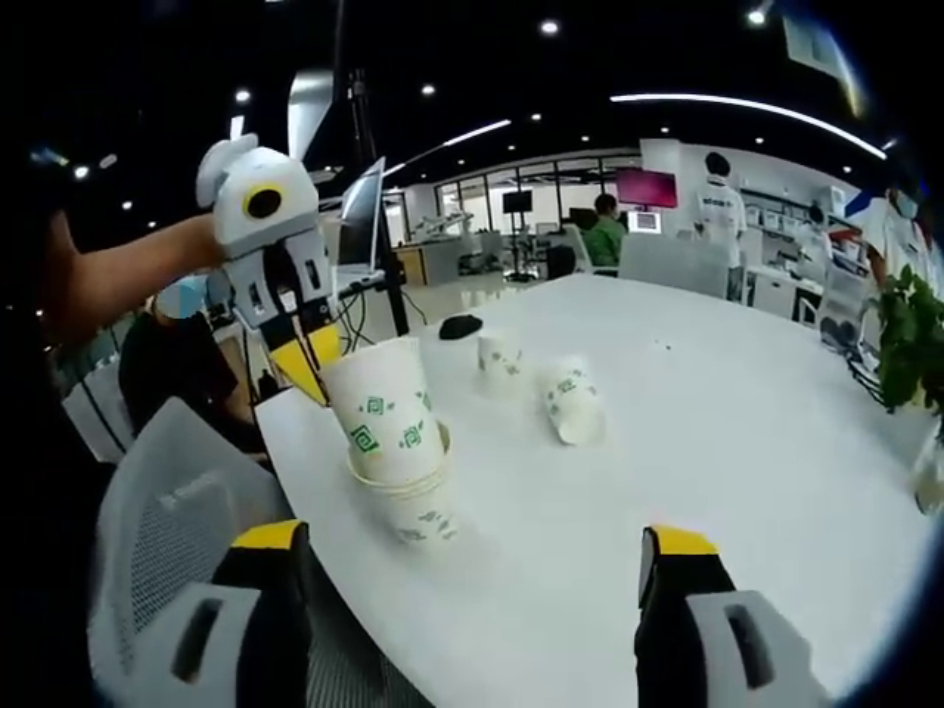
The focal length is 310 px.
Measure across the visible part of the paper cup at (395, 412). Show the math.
True size ≈ 5.5 cm
Endpoints: (344, 428), (430, 402)
Size in the image = √((430 − 344)² + (428 − 402)²) = 90 px
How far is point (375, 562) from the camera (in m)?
0.216
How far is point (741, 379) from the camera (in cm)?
37.6
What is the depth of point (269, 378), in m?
1.804
